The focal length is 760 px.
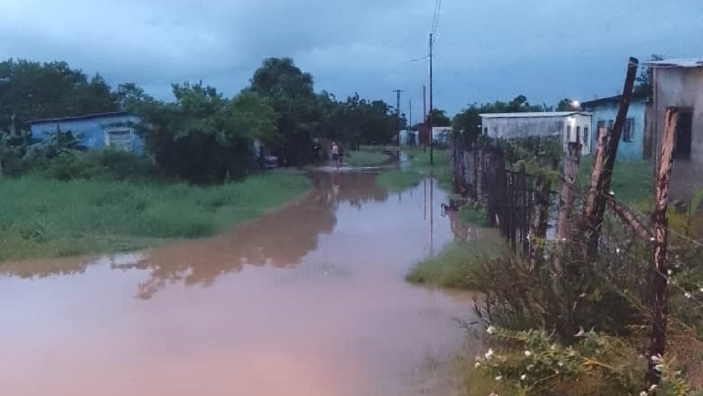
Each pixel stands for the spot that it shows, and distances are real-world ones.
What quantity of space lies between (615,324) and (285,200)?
55.1ft

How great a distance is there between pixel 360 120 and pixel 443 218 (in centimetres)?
4648

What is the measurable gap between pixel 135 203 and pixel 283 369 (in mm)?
11290

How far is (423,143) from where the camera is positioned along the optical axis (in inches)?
2511

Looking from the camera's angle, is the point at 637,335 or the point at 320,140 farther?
the point at 320,140

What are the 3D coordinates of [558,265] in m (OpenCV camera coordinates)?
(1.60, 0.53, 5.89)

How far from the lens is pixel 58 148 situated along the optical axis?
82.2 feet

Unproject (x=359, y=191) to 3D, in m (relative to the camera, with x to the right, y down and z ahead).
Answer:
(0.25, -0.21, 25.17)

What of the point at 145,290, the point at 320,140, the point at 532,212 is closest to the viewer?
the point at 532,212

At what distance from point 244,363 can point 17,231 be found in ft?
26.4

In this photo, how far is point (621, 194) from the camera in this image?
47.3ft

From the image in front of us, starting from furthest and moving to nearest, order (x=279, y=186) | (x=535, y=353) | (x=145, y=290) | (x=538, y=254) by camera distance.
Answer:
(x=279, y=186), (x=145, y=290), (x=538, y=254), (x=535, y=353)

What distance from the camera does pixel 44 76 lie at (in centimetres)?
4247

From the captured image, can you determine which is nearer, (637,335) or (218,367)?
(637,335)

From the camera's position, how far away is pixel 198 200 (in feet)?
63.1

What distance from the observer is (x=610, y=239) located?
560 centimetres

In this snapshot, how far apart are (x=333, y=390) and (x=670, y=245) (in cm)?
296

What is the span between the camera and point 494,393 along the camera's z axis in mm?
5359

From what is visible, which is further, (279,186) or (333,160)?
(333,160)

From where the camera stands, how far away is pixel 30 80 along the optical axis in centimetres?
4194

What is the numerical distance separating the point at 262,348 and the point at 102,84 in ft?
136

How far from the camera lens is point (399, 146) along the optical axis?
68625 mm

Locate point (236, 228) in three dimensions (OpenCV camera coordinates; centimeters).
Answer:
(-241, 64, 1594)
